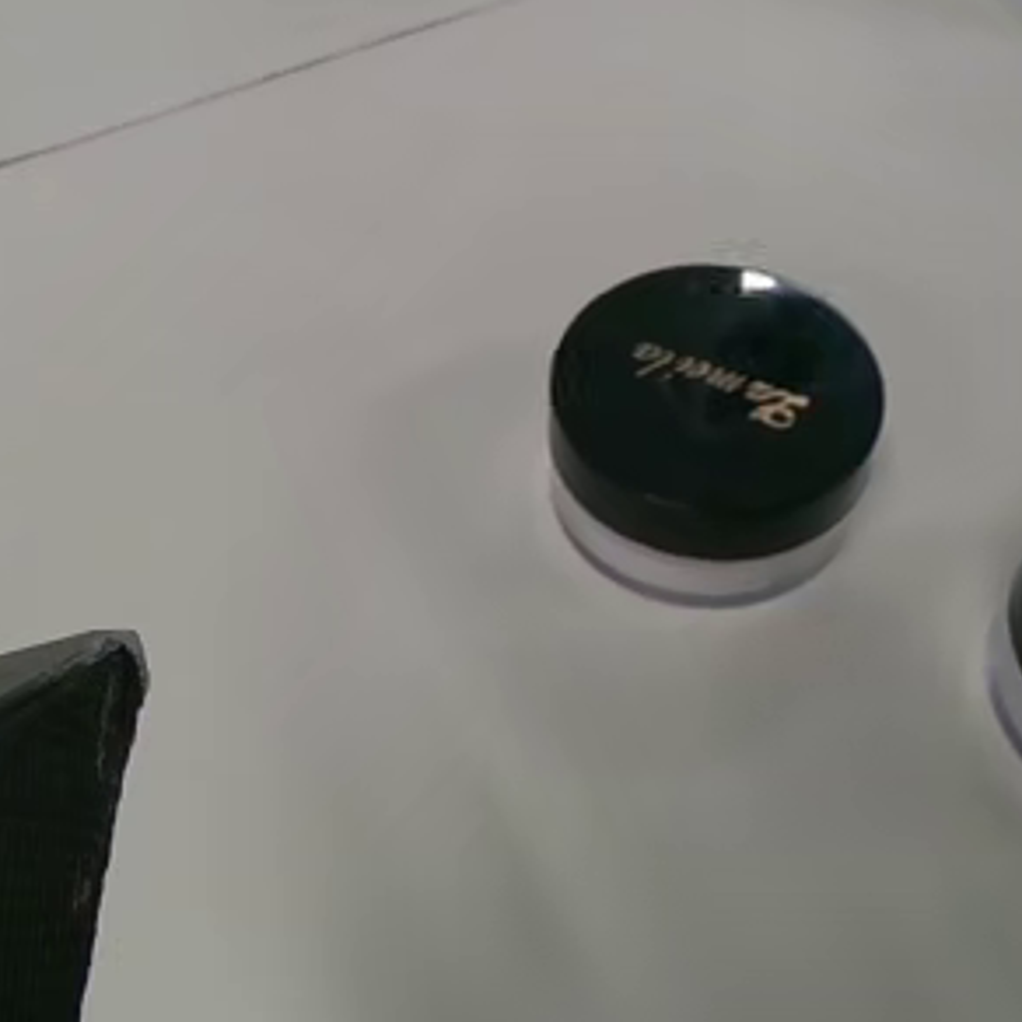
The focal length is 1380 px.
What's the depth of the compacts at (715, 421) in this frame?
Around 21.7 centimeters.
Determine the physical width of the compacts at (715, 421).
Around 5.2 centimeters.
